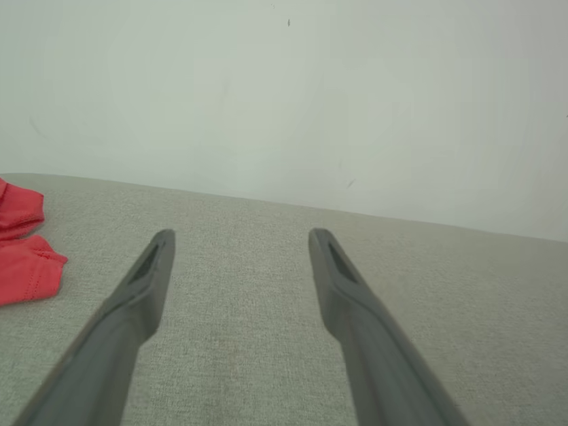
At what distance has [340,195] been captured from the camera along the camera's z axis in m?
0.68

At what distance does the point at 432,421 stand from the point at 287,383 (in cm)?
17.8

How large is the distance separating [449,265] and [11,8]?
2.390 ft

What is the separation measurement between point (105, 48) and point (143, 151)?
0.17 metres

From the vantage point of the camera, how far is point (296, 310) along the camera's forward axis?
0.891ft

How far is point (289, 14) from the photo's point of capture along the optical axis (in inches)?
21.18

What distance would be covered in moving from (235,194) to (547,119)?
0.62 meters

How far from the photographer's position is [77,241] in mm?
288

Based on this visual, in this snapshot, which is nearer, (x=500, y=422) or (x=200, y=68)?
(x=500, y=422)

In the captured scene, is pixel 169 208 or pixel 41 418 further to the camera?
pixel 169 208

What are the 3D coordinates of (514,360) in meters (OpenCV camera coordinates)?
(0.191, 0.123, 0.285)

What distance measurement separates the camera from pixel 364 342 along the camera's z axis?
71 mm

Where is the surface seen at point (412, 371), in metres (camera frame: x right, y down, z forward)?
(0.024, 0.030, 0.063)

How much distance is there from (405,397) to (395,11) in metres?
0.64

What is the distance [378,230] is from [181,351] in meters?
0.33

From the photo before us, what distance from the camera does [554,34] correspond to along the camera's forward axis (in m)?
0.63

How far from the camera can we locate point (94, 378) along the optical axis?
55mm

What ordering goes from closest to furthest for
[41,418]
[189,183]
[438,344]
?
1. [41,418]
2. [438,344]
3. [189,183]

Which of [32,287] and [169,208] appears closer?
[32,287]

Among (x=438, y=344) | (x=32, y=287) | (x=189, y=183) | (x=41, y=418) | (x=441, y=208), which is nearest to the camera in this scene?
(x=41, y=418)

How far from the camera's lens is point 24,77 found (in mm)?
492

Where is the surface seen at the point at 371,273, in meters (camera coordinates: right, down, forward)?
(0.090, 0.063, 0.350)

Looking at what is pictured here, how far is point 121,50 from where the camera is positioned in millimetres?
509
